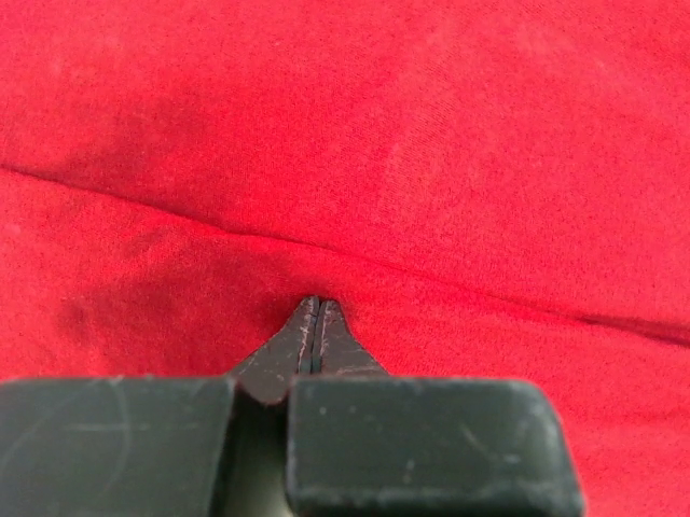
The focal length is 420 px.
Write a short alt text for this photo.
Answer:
Dark gripper over red fabric
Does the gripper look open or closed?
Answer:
The gripper looks closed, with its two tips together.
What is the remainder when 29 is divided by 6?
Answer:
The remainder is 5
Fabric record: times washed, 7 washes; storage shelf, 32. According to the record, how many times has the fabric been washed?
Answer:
The fabric has been washed 7 times, according to the record.
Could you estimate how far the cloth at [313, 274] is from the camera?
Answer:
The distance between the lens and the cloth at [313, 274] is 13.6 centimeters.
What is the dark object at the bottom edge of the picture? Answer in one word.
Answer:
Gripper
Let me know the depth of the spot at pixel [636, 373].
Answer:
The depth of the spot at pixel [636, 373] is 13.7 centimeters.
